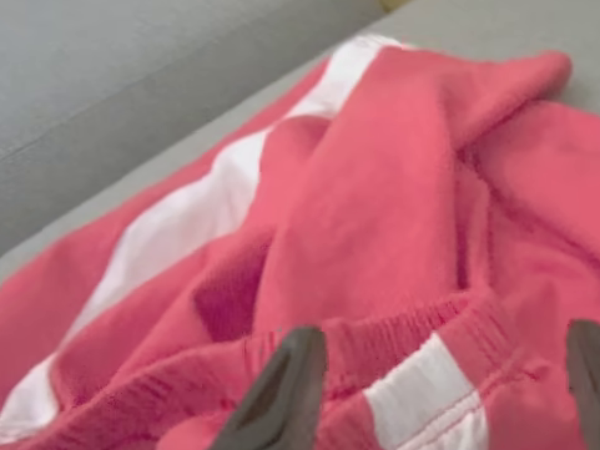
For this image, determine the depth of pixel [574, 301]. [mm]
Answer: around 166 mm
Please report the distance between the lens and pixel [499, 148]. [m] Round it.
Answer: around 0.21 m
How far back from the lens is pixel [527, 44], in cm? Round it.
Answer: around 33 cm
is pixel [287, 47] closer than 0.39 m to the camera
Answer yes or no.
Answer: no
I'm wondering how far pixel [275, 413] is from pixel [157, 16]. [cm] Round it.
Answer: around 51 cm
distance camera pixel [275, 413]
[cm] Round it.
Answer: around 9 cm
